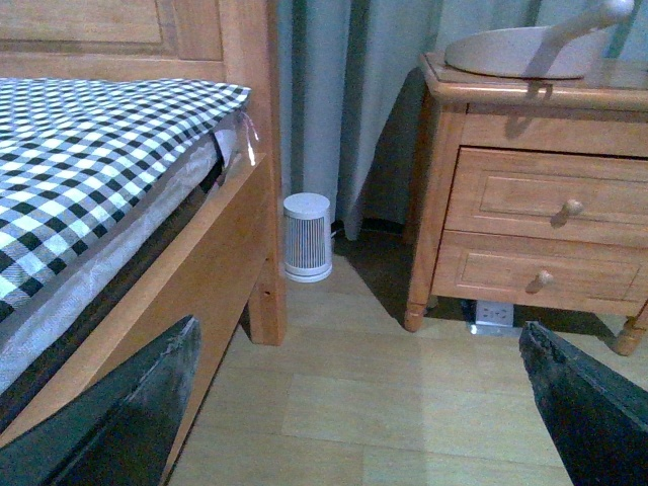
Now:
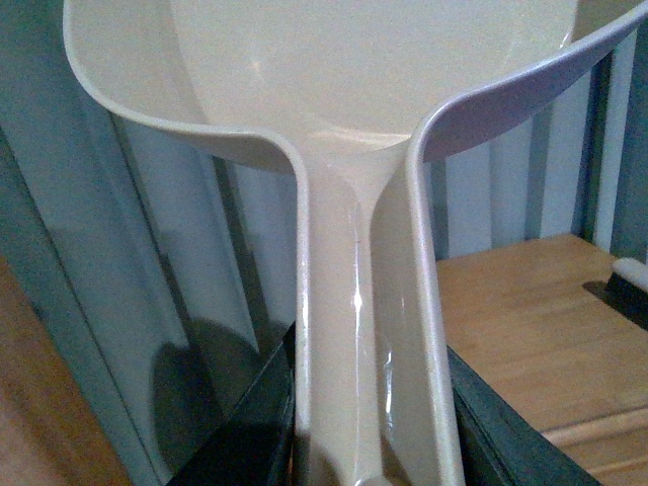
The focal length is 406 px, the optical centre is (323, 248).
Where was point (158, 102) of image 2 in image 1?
out of view
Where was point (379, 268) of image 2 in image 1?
out of view
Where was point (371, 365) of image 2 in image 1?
out of view
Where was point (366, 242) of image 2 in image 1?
out of view
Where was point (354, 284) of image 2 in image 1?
out of view
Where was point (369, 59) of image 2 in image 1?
out of view
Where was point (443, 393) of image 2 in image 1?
moved
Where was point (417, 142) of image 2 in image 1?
out of view
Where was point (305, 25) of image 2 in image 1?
out of view
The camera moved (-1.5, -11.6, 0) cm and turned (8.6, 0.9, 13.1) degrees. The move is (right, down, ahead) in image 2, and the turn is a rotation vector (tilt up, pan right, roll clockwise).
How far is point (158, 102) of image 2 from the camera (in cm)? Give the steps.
Same point in image 1: out of view, so can't triangulate
Depth ≈ 17.8 cm
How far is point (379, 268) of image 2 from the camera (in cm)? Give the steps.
Same point in image 1: out of view, so can't triangulate
Depth ≈ 9.5 cm
